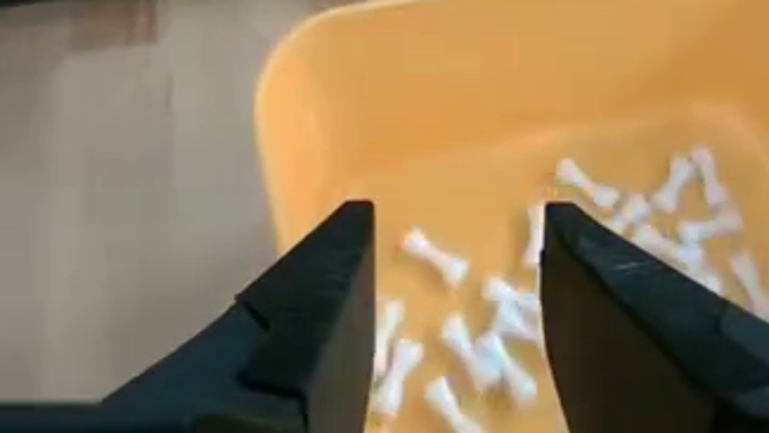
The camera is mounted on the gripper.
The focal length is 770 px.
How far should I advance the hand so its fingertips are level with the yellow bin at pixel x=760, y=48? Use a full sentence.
Measured along the approach axis, the fingertips are short of the yellow bin at pixel x=760, y=48 by 0.176 m.

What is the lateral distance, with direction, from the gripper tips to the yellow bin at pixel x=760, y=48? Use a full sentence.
With respect to the gripper tips, the lateral displacement of the yellow bin at pixel x=760, y=48 is 0.122 m right.

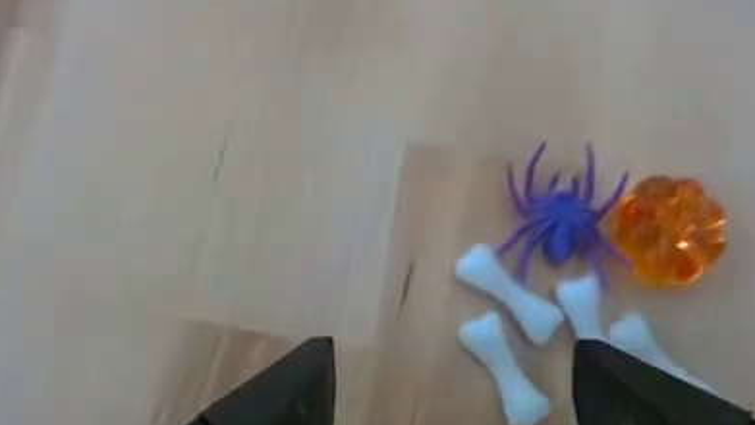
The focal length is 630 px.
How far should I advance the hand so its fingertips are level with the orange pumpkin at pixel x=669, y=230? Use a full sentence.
Measured along the approach axis, the fingertips are short of the orange pumpkin at pixel x=669, y=230 by 0.030 m.

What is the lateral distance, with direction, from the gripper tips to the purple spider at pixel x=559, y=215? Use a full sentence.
With respect to the gripper tips, the lateral displacement of the purple spider at pixel x=559, y=215 is 0.025 m right.

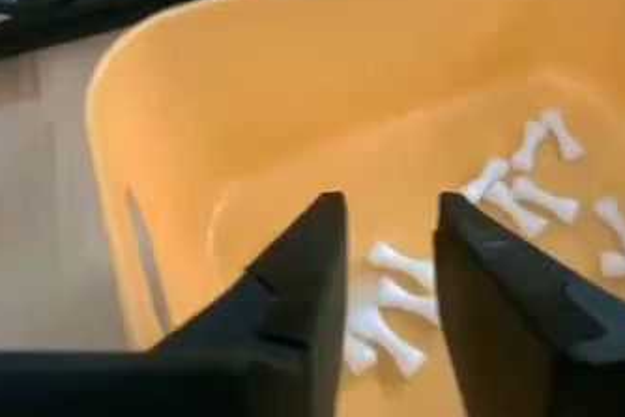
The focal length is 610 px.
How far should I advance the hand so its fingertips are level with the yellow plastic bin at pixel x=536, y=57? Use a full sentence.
Measured along the approach axis, the fingertips are short of the yellow plastic bin by 0.161 m.

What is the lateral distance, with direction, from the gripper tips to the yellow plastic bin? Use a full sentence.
With respect to the gripper tips, the lateral displacement of the yellow plastic bin is 0.073 m right.

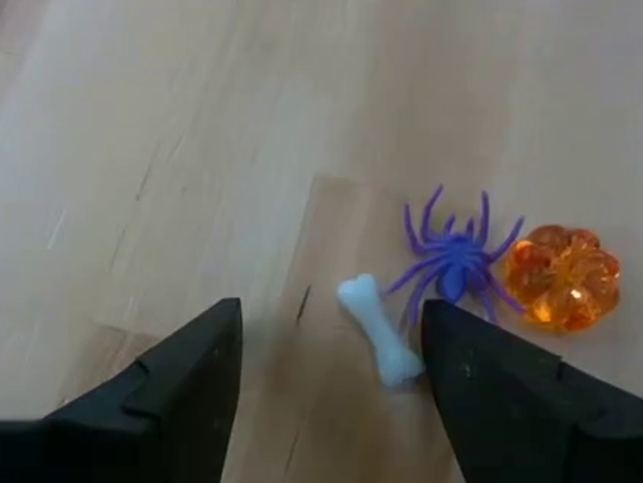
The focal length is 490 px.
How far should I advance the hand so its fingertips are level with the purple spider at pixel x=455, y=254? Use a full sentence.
Measured along the approach axis, the fingertips are short of the purple spider at pixel x=455, y=254 by 0.008 m.

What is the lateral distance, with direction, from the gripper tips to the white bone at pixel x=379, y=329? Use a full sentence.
With respect to the gripper tips, the lateral displacement of the white bone at pixel x=379, y=329 is 0.010 m right.

